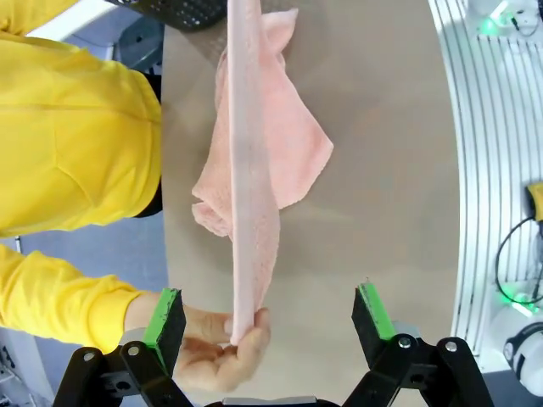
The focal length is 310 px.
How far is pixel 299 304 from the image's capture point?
0.57 metres

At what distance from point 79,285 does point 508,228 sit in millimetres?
813

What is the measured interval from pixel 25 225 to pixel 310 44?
2.039ft

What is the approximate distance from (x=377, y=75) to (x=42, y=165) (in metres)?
0.60

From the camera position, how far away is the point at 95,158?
19.64 inches

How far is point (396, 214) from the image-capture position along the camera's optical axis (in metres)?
0.51

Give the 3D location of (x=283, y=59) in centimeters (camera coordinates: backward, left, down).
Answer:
(-54.9, -2.4, -28.8)

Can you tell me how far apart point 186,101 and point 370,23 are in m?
0.42

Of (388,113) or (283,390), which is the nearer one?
(388,113)

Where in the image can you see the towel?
(253, 196)

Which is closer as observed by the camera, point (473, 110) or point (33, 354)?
point (473, 110)

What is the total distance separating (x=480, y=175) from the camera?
0.57 metres

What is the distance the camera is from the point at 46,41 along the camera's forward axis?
40.0 centimetres

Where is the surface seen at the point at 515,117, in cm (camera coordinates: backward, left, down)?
(-53.3, -56.9, -21.2)

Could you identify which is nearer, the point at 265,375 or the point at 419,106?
the point at 419,106

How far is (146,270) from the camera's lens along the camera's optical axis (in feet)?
5.80

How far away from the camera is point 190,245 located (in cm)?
63.8

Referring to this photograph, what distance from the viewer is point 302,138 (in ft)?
1.74
